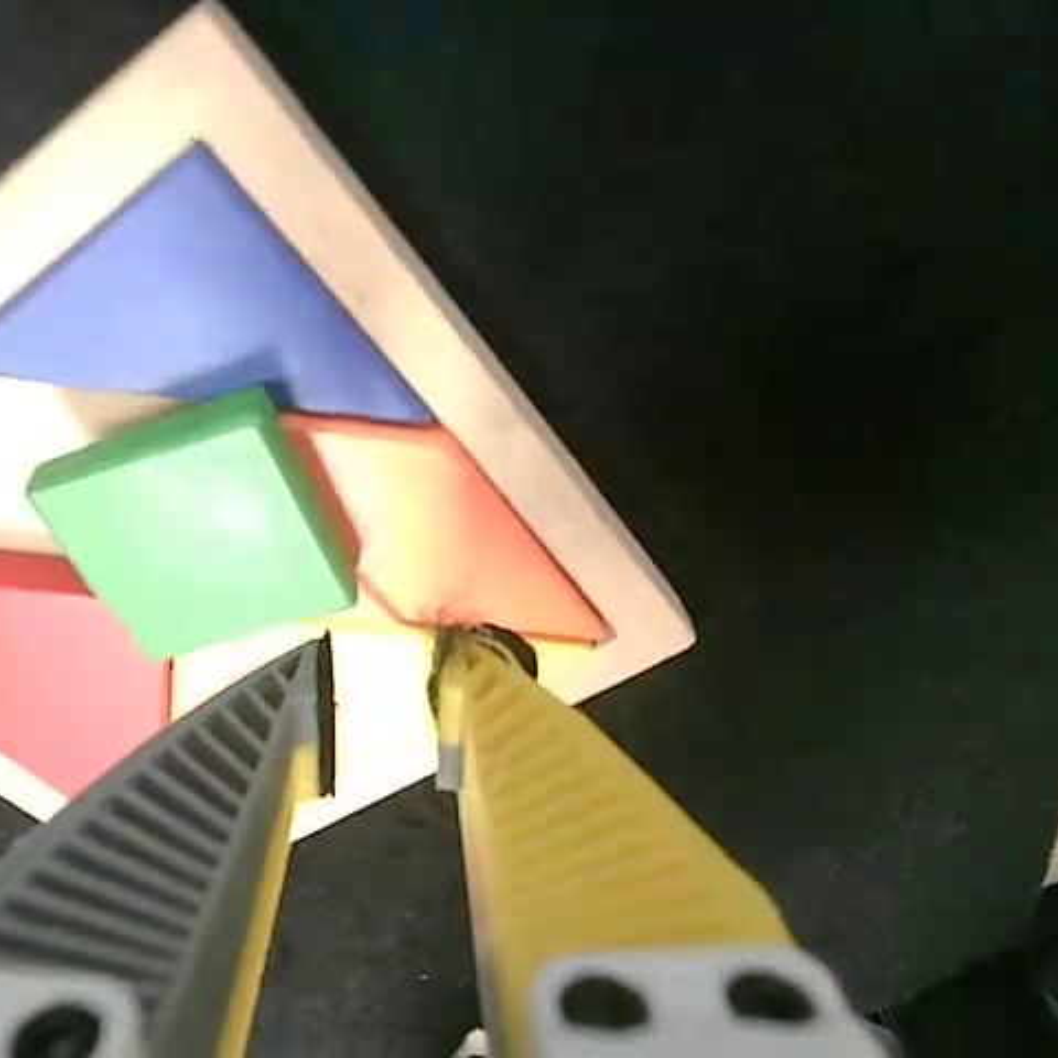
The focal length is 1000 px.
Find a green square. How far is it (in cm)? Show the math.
Pixel: (188, 516)
Edges: (86, 580), (312, 486)
Size in pixels = sqrt((312 - 86)**2 + (580 - 486)**2) = 245 px
True size ~ 3.5 cm
Depth = focal length * true size / size in pixels = 1000 * 3.5 / 245 = 14.3 cm
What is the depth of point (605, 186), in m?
0.12
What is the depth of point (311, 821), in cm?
19.6
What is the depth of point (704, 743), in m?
0.19
